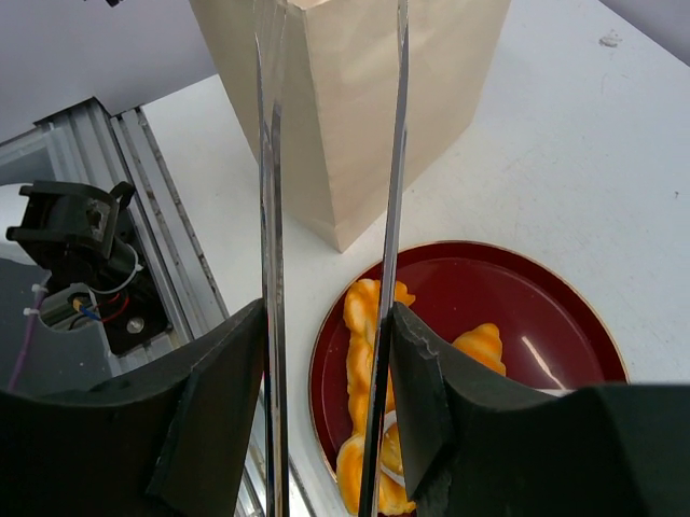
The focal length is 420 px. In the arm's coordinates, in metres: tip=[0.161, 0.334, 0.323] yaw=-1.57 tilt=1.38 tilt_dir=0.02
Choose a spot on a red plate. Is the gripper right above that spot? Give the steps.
Red plate: pixel (466, 284)
Spot straight below the gripper: (363, 419)
Offset right in the image ≈ 0.114 m
Offset up in the image ≈ 0.145 m
Image right, in the arm's axes = (cos(yaw), sin(yaw)) = (cos(-1.57), sin(-1.57)) = (0.001, -1.000)
Image up, in the arm's axes = (-sin(yaw), cos(yaw)) = (1.000, 0.001)
Move = offset right * image right + offset up * image up = 0.114 * (0.001, -1.000) + 0.145 * (1.000, 0.001) = (0.145, -0.114) m
New position = tip + move = (0.161, 0.334) + (0.145, -0.114) = (0.306, 0.220) m
Distance to move = sqrt(0.145^2 + (-0.114)^2) = 0.184 m
Lined up (within 0.02 m)? 0.184 >= 0.02, so no
